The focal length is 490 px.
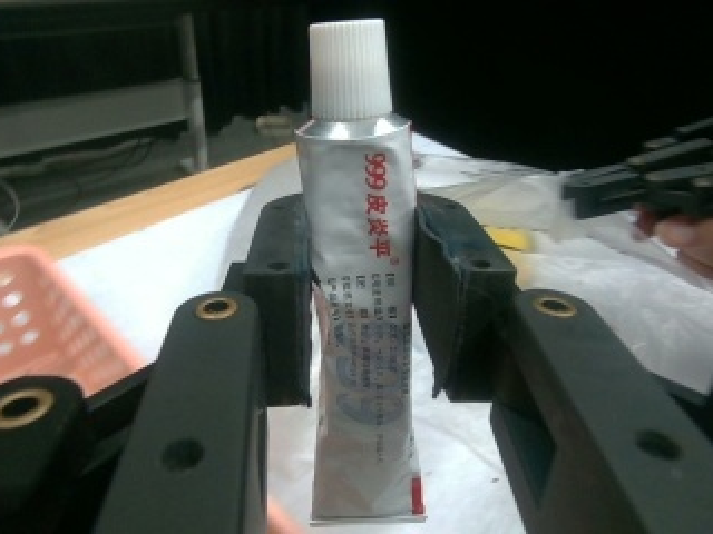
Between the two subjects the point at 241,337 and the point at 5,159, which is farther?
the point at 5,159

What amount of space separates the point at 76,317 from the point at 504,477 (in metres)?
0.257

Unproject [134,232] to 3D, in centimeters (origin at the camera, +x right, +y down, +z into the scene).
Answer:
(-20.4, -3.2, 43.5)

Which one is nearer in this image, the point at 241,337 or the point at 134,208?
the point at 241,337

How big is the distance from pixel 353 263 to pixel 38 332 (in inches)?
11.38

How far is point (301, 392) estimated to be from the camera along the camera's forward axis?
3.47 inches

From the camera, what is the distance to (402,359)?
0.351ft

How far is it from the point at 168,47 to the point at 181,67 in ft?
0.246

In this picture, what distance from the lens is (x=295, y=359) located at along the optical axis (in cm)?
8.5

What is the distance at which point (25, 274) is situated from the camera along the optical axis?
0.280m

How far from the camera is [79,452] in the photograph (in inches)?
2.31

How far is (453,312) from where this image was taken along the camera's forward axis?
3.32 inches

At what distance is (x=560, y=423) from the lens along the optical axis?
0.062m

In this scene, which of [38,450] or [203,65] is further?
[203,65]

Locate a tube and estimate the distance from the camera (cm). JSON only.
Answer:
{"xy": [359, 277], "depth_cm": 10.0}

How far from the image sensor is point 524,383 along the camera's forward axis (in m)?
0.076

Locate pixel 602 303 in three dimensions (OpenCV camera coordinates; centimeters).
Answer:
(20.5, 3.1, 41.2)

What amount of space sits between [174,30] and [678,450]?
1.882 m
